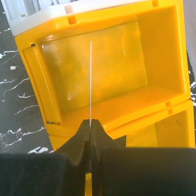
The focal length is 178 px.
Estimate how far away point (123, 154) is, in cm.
4.2
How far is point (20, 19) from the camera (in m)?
0.177
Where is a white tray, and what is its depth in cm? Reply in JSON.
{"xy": [26, 12], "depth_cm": 17.9}
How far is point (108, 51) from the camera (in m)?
0.253
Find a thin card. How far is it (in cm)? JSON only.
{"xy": [90, 81], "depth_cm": 25.2}
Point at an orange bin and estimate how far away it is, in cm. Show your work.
Location: (165, 49)
Endpoints: (33, 87), (186, 57)
Size in the image = √((186 - 33)² + (87 - 57)²) = 156 px
Physical size ≈ 18.0 cm
Distance from the camera = focal length · physical size / size in the image = 178 · 18.0 / 156 = 20.5 cm
